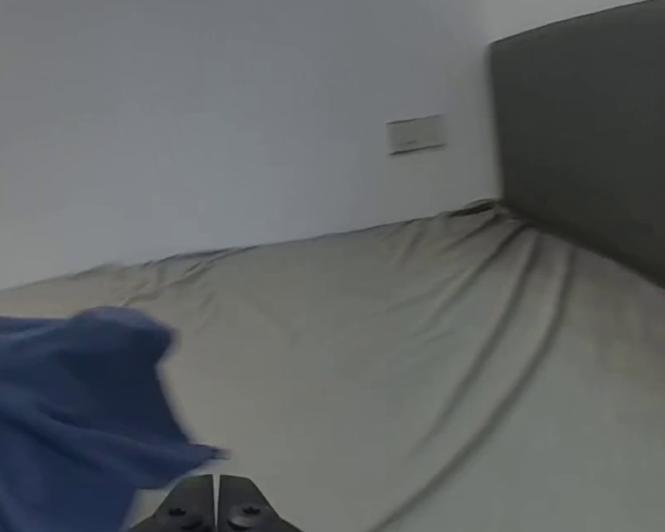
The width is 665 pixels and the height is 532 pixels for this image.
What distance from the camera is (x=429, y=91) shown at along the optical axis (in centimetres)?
136.9

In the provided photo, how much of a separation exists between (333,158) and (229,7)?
54.1cm

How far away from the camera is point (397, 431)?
0.546 m

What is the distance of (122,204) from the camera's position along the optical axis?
1346 millimetres

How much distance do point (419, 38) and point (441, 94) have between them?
17.7 cm

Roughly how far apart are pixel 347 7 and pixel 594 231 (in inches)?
35.38

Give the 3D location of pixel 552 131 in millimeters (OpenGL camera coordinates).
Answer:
(544, 319, -1069)

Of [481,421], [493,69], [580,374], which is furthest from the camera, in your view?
[493,69]

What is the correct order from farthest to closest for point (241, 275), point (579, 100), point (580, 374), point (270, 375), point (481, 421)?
1. point (241, 275)
2. point (579, 100)
3. point (270, 375)
4. point (580, 374)
5. point (481, 421)

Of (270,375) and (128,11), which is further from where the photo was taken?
(128,11)

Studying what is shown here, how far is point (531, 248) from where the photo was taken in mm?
1072

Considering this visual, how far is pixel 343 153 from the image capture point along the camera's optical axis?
1.394 metres

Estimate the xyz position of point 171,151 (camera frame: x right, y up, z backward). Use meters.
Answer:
(-0.467, 0.345, -1.323)

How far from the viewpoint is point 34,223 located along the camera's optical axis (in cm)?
131.9

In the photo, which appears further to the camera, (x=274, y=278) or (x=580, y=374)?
(x=274, y=278)

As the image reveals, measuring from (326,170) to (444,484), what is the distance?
3.545 ft

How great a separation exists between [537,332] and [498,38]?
3.257 feet

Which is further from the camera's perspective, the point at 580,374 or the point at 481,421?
the point at 580,374

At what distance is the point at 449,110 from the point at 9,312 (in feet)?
4.685

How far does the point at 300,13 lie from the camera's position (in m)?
1.259

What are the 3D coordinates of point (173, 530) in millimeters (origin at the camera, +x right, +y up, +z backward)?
(-27, -50, -76)

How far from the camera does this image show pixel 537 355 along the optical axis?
65.4cm

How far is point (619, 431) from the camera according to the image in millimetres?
478
